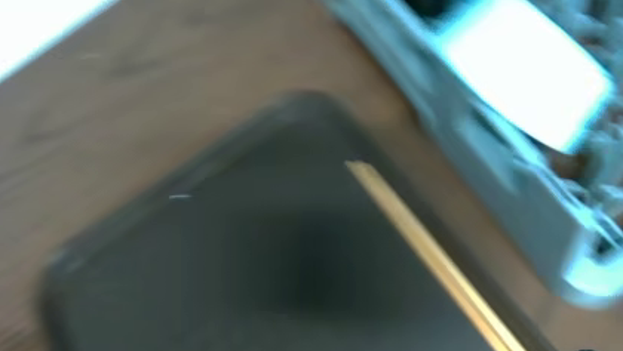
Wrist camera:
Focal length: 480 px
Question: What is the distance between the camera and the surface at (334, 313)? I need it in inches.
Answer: Looks like 13.3in.

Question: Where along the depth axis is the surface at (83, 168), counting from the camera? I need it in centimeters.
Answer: Somewhere near 46.9cm.

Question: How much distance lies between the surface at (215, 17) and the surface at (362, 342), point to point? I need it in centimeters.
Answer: Around 36.1cm.

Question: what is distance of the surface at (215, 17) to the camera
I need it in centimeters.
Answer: Depth: 51.3cm.

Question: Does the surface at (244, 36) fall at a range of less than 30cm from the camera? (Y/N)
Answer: N

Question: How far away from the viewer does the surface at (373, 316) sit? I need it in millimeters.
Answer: Roughly 330mm.

